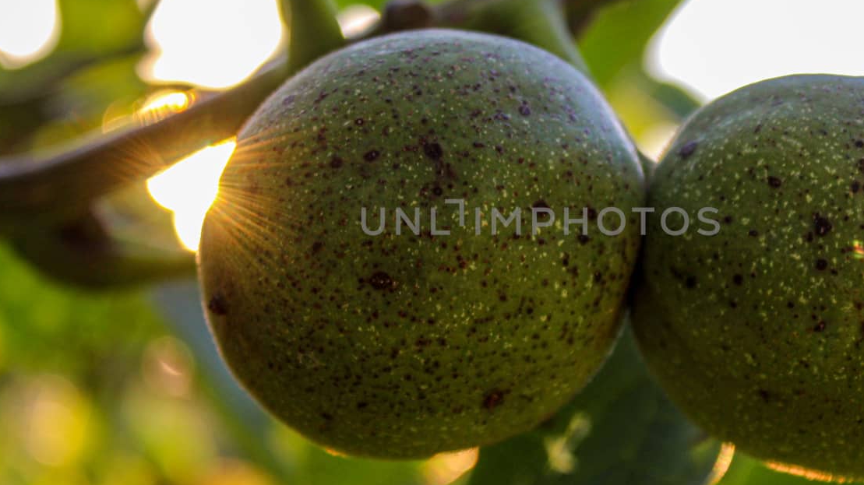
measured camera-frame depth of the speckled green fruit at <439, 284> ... 17.2 centimeters
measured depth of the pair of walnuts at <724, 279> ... 18.0 centimeters
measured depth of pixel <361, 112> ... 17.7 centimeters
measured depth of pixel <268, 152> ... 17.8 centimeters
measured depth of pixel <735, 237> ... 17.9 centimeters
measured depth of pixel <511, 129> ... 17.8 centimeters
